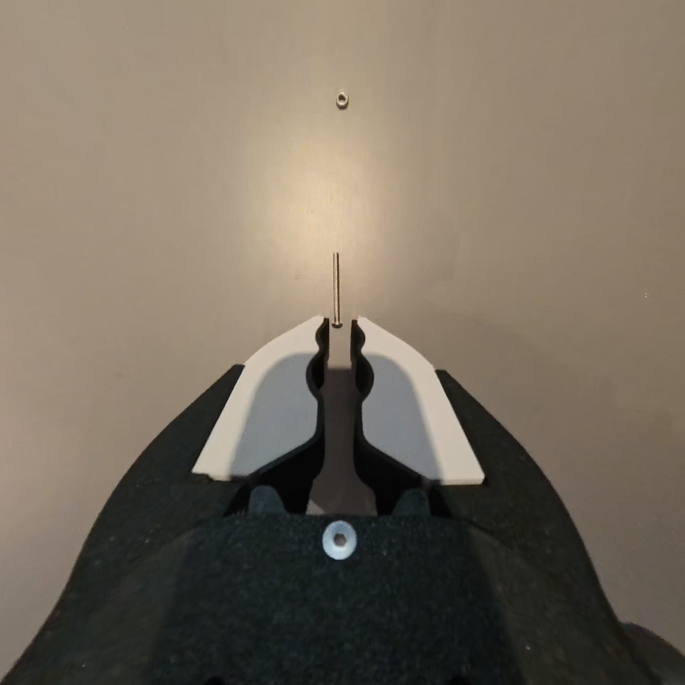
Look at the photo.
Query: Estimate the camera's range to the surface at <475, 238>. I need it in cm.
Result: 14.4
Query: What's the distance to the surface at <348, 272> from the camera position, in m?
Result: 0.144
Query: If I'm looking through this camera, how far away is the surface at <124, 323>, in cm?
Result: 14.2
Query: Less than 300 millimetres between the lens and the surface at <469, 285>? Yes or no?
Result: yes
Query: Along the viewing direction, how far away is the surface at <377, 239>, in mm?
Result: 142
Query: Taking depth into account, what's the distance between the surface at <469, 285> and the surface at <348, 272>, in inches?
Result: 2.5
